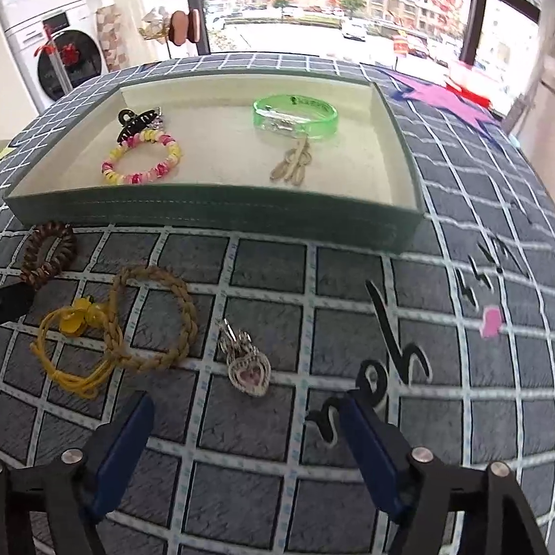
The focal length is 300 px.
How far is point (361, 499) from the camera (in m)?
0.101
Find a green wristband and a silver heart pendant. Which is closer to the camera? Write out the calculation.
Green wristband: at (284, 107), depth ≈ 22.9 cm
Silver heart pendant: at (249, 371), depth ≈ 12.6 cm
Comparison: 12.6 < 22.9
Closer: silver heart pendant
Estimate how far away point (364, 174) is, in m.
0.184
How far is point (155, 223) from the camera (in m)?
0.172
